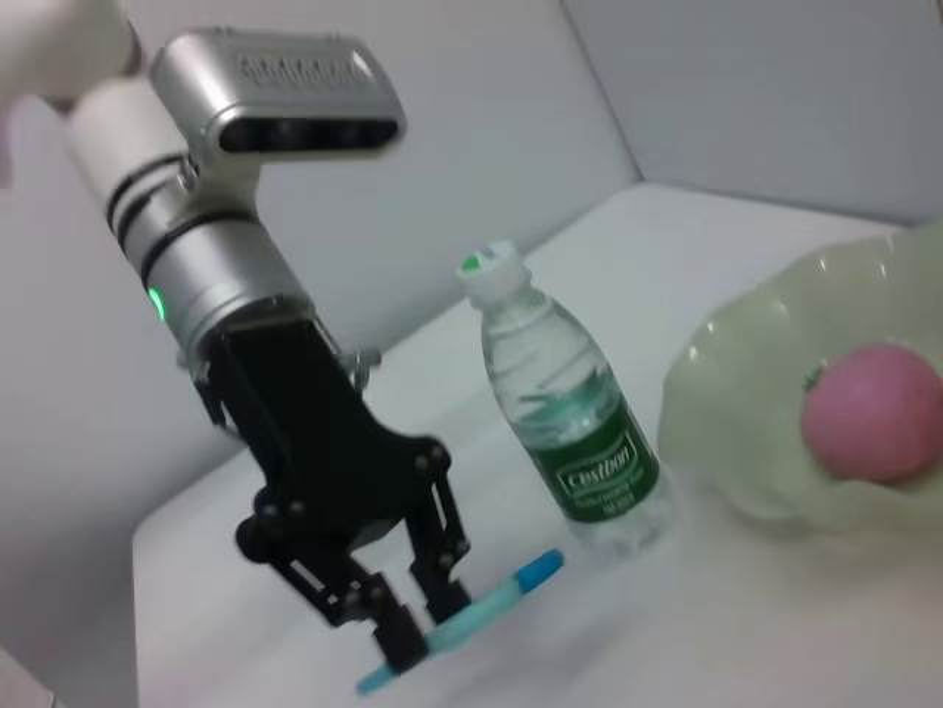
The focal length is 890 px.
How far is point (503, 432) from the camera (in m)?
0.65
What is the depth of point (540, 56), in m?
0.85
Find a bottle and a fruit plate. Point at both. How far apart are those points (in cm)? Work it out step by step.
Bottle: pixel (569, 421), depth: about 43.5 cm
Fruit plate: pixel (737, 427), depth: about 48.8 cm
Difference in the image plane: about 9.7 cm
Depth difference = 48.8 - 43.5 = 5.3 cm
Distance = sqrt(difference in the image plane^2 + depth difference^2) = sqrt(9.7^2 + 5.3^2) = 11.1 cm
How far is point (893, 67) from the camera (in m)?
0.54
